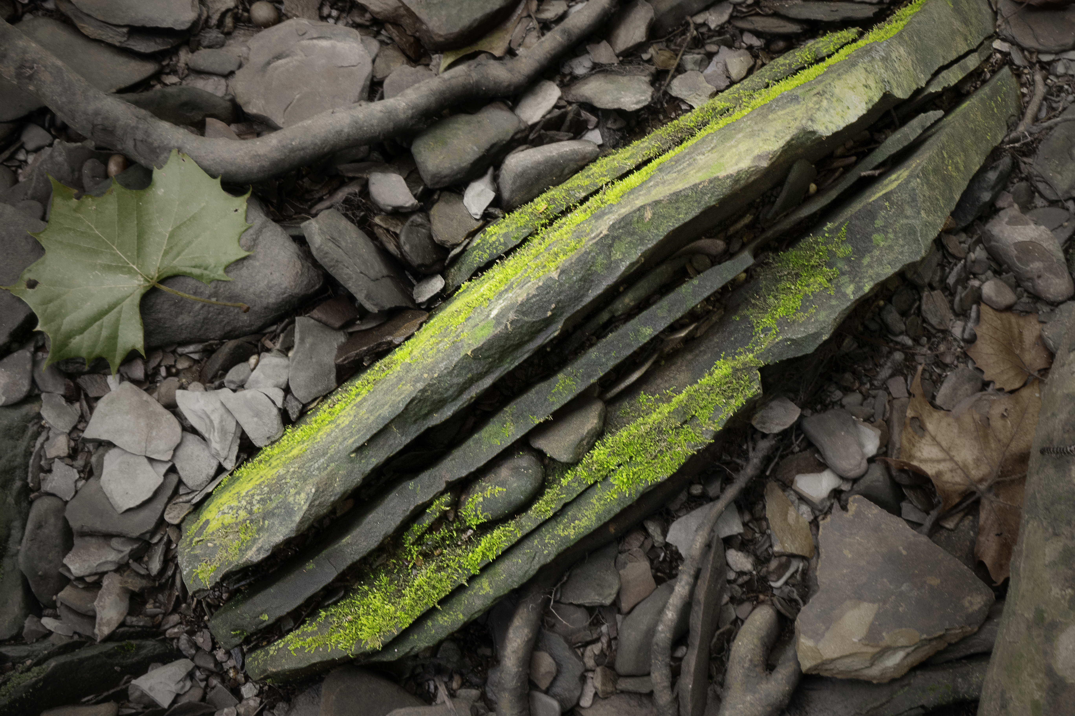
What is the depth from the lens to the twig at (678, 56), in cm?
152.6
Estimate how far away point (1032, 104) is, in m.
1.498
